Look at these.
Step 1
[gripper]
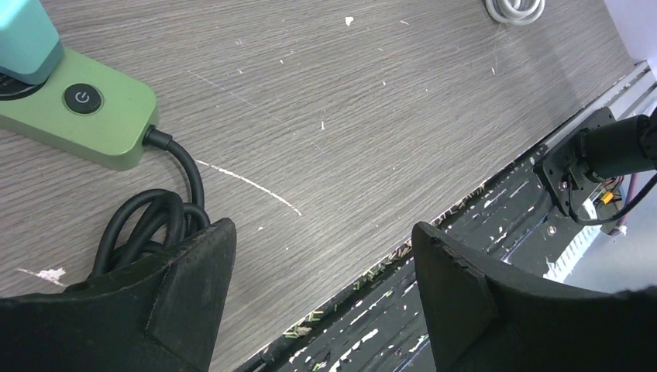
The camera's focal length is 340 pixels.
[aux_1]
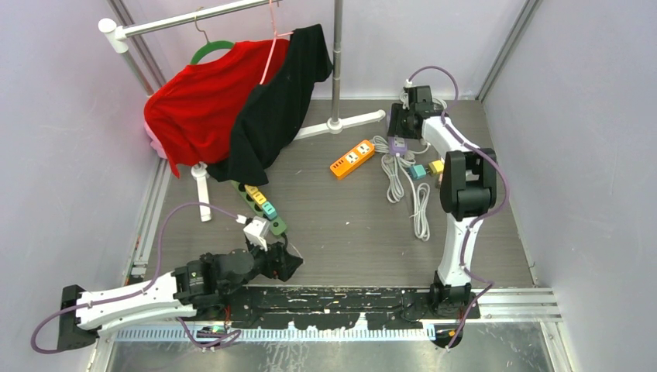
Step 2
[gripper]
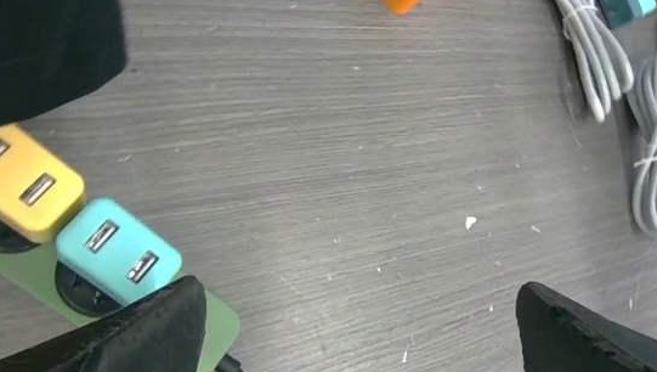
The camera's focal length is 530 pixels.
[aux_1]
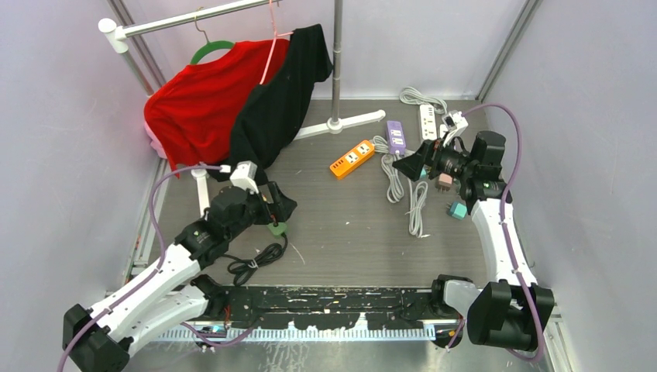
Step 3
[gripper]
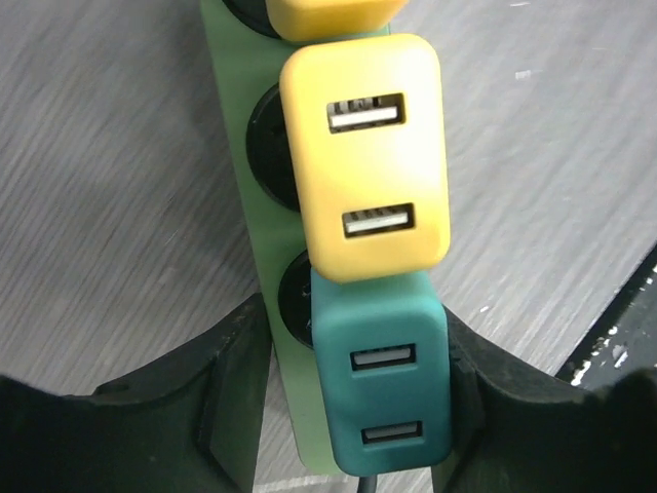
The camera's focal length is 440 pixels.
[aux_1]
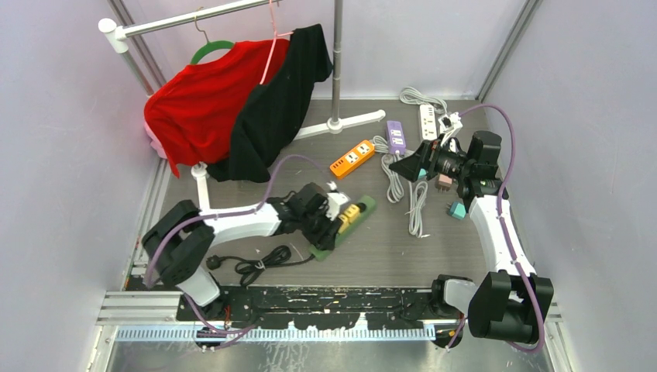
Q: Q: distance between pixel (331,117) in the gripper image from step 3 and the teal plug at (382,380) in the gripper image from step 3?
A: approx. 48 mm
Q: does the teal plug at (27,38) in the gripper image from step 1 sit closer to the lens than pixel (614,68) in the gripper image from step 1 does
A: yep
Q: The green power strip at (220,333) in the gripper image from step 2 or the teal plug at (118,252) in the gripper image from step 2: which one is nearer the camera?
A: the teal plug
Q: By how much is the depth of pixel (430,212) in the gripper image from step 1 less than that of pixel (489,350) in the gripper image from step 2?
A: 57 mm
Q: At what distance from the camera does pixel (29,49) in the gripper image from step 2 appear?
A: approx. 121 mm
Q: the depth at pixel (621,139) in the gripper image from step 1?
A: approx. 358 mm
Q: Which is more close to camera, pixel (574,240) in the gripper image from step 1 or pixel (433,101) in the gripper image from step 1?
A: pixel (433,101) in the gripper image from step 1
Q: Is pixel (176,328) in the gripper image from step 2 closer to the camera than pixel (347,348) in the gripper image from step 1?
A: yep
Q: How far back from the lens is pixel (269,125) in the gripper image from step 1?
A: approx. 242 mm
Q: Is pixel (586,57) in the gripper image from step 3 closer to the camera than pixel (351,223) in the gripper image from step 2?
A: yep
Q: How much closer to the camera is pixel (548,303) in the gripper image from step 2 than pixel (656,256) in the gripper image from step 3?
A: 83 mm
